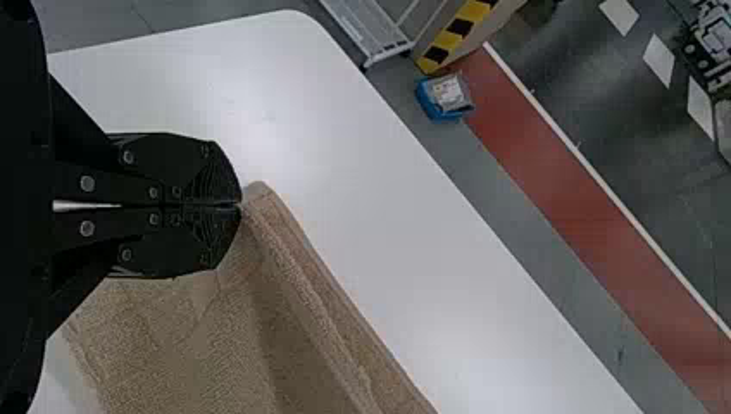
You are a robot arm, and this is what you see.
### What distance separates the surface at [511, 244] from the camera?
178.2 cm

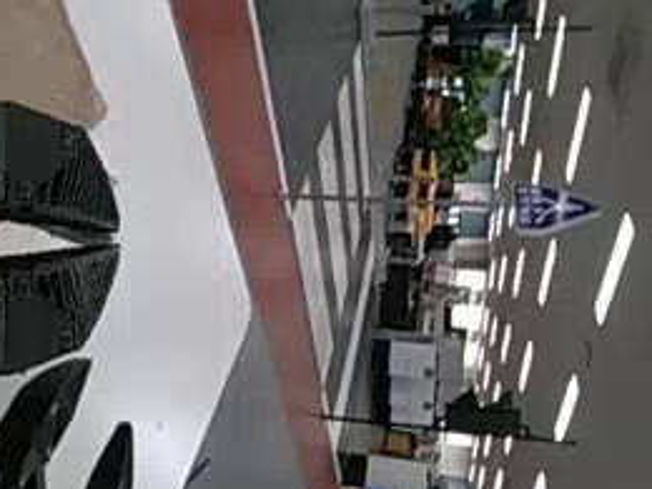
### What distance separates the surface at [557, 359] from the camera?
653.9 cm

